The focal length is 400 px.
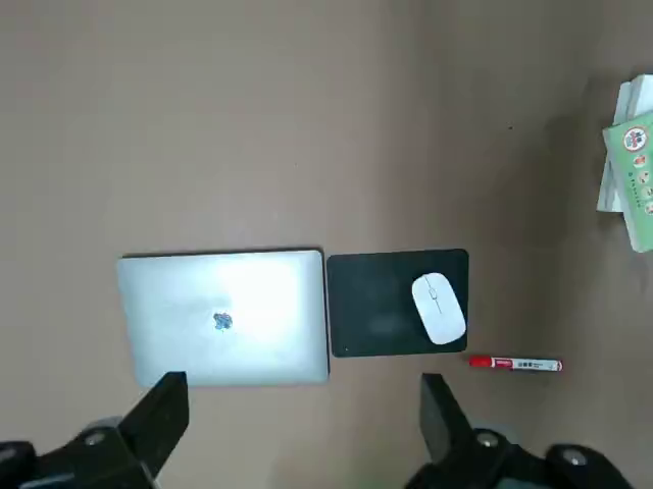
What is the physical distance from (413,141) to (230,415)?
0.51 meters

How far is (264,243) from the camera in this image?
58.3 cm

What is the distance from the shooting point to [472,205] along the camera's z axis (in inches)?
22.31

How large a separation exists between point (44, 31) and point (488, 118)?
613 mm

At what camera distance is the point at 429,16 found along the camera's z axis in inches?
20.38

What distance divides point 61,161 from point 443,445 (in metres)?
0.64

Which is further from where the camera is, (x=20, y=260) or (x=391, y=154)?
(x=20, y=260)

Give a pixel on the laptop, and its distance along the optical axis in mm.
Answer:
[224,345], 608 mm

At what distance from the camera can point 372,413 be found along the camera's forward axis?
2.091 ft

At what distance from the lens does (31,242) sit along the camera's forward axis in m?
0.59

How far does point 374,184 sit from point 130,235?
0.37 m

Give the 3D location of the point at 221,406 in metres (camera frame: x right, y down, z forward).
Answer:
(-0.173, 0.255, 0.640)

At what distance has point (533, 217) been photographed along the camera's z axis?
569 mm

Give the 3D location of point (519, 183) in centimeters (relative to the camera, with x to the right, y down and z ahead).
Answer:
(27.2, -9.4, 55.9)

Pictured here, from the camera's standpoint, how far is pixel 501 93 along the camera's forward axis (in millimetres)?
535

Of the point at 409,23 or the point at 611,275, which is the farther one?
the point at 611,275

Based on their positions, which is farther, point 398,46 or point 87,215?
point 87,215

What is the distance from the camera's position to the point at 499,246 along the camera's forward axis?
578 mm
